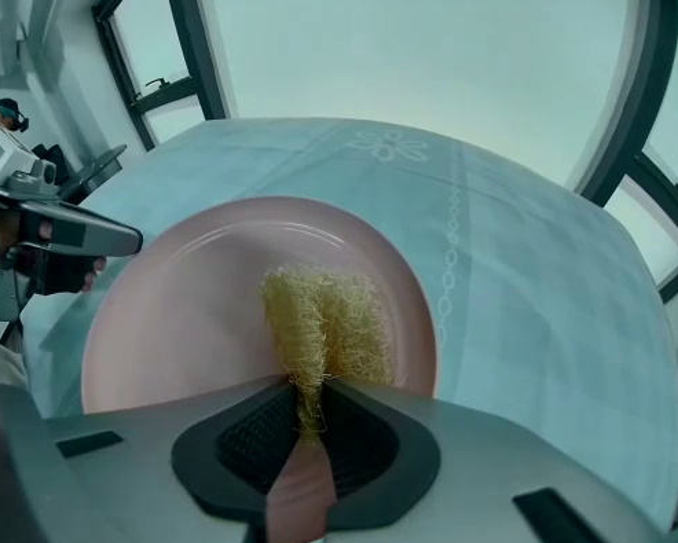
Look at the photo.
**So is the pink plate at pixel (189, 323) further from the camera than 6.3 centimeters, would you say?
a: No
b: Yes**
b

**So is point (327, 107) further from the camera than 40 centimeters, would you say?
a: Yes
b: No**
a

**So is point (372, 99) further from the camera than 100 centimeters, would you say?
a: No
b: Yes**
a

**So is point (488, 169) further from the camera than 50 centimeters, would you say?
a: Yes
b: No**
b

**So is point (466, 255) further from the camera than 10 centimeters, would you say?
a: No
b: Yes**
b

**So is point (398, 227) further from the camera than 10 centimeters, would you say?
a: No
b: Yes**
b

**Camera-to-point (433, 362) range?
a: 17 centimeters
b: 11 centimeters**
b

